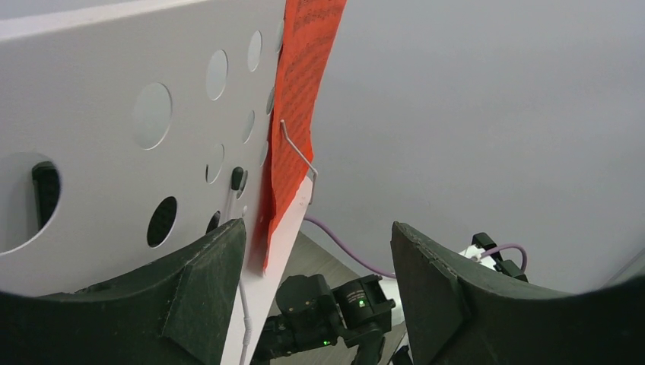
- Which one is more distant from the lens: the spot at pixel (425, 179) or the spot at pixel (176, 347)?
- The spot at pixel (425, 179)
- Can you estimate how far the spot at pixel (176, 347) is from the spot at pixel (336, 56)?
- 93.1 cm
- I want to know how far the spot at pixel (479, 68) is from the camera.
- 75.4 cm
